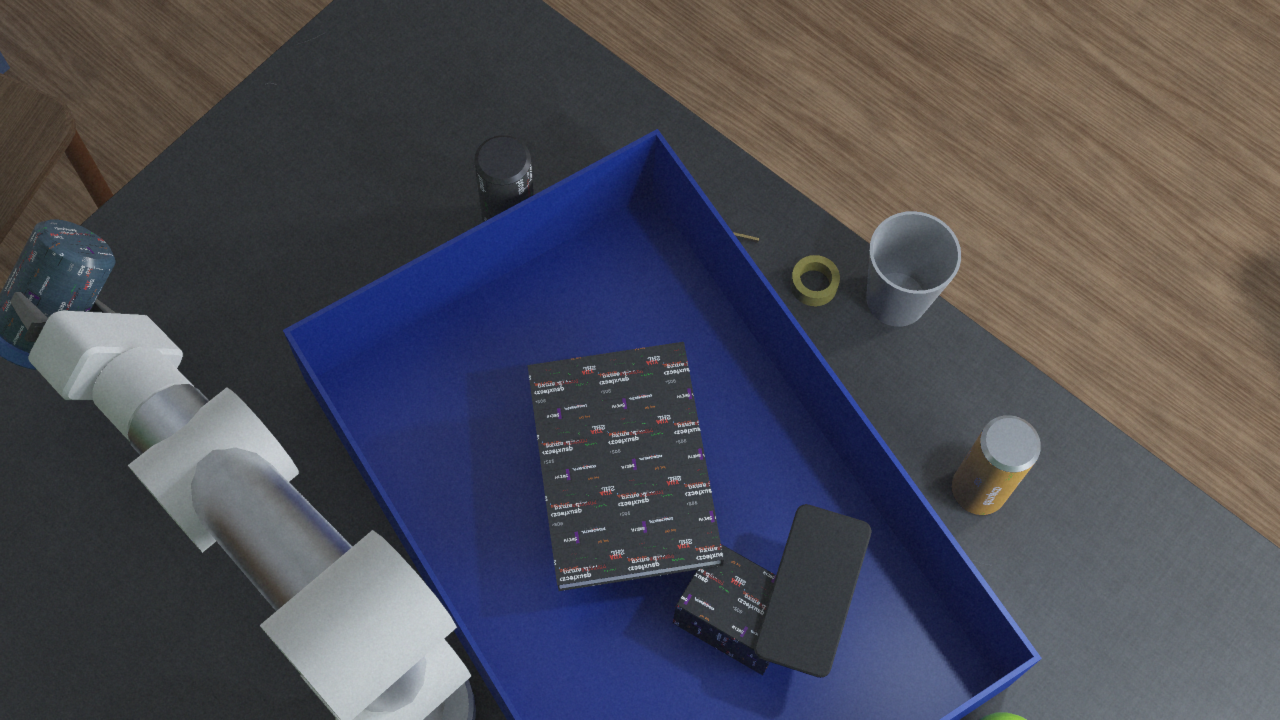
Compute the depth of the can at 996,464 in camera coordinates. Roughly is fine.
roughly 1.4 m

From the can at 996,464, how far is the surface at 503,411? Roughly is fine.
roughly 0.5 m

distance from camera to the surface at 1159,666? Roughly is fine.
roughly 1.5 m

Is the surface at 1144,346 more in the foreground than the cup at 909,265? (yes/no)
no

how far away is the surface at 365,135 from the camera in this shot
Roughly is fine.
roughly 1.7 m

